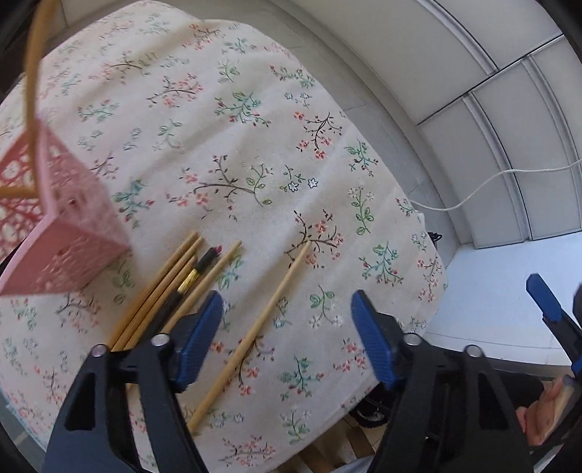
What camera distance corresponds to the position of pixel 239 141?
0.182m

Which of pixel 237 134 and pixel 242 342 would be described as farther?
pixel 237 134

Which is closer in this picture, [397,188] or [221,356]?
[221,356]

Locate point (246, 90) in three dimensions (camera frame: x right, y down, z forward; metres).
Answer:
(-0.044, -0.146, 0.192)

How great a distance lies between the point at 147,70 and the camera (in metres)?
0.161

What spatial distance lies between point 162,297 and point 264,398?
0.116 m

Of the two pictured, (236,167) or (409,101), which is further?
(409,101)

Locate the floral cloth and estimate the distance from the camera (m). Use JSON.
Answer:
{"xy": [252, 143], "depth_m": 0.186}

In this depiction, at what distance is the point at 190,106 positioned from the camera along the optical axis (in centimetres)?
17.2

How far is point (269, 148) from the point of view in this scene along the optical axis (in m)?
0.190

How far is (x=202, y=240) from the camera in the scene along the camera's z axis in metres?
0.162

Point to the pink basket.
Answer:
(62,246)

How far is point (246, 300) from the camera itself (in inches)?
6.54

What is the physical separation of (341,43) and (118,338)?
0.898 m

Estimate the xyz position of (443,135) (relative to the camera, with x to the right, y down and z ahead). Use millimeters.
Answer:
(421, -277, 483)

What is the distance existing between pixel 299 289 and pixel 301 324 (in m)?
0.030

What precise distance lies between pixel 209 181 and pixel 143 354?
0.458ft

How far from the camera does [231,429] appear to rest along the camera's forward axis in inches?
5.62

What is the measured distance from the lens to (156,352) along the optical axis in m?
0.061

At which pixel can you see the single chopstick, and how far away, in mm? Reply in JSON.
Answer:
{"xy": [252, 329], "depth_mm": 162}
